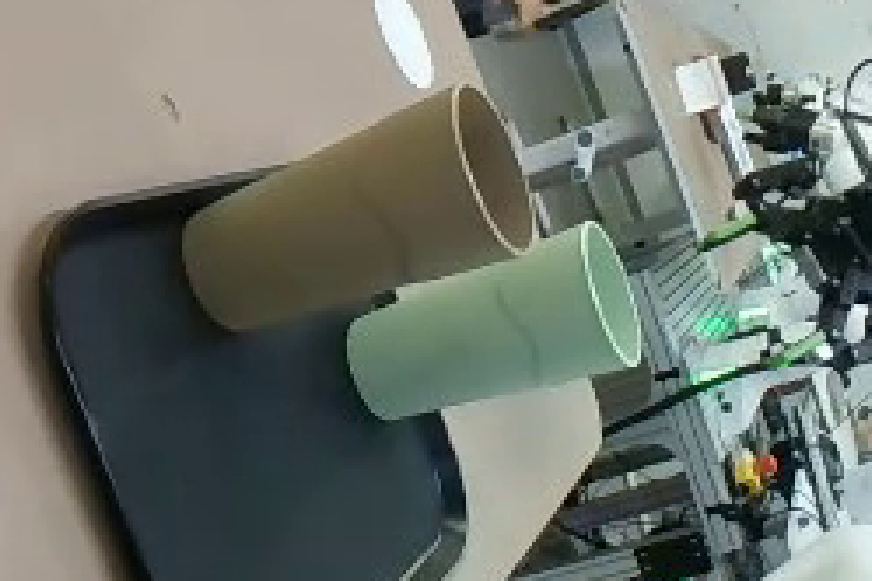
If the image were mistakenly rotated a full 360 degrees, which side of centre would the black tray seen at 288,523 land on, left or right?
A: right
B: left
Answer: B: left
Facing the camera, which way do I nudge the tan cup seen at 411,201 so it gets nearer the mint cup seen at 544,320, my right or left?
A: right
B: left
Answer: B: left
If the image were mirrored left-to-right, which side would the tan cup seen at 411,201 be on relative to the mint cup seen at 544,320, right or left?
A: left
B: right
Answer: B: right
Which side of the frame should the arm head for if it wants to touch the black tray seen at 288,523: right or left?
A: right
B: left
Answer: B: left
